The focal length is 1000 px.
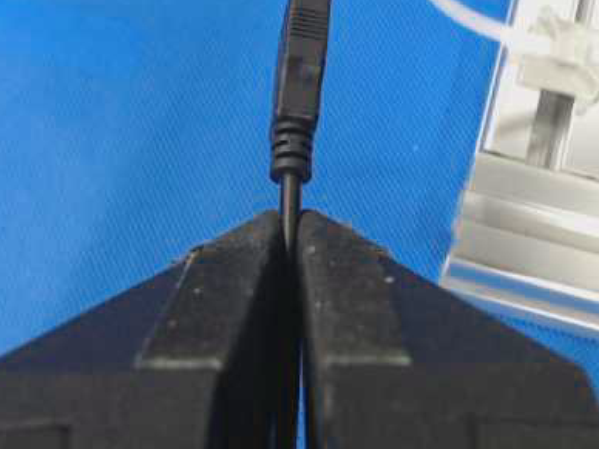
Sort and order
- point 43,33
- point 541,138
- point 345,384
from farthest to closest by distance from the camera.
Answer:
1. point 43,33
2. point 541,138
3. point 345,384

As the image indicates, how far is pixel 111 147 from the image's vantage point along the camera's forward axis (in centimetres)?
27.6

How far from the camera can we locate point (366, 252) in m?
0.12

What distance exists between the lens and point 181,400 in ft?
0.25

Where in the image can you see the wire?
(301, 51)

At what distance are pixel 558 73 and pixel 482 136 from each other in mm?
24

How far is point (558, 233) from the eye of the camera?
23.8 cm

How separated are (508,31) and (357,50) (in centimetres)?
5.4

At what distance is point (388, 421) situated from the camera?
2.91 inches

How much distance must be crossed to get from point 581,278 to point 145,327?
16.0 centimetres

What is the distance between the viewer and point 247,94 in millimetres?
282

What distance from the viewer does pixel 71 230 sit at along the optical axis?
0.875ft

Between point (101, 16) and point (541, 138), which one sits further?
point (101, 16)

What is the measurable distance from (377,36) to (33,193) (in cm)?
10.7

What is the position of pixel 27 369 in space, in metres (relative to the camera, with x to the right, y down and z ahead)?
(-0.022, 0.011, 0.080)

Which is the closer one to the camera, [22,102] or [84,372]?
[84,372]

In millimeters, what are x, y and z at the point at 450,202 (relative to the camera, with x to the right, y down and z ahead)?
(40, -6, 270)

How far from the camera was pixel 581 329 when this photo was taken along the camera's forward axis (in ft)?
0.80
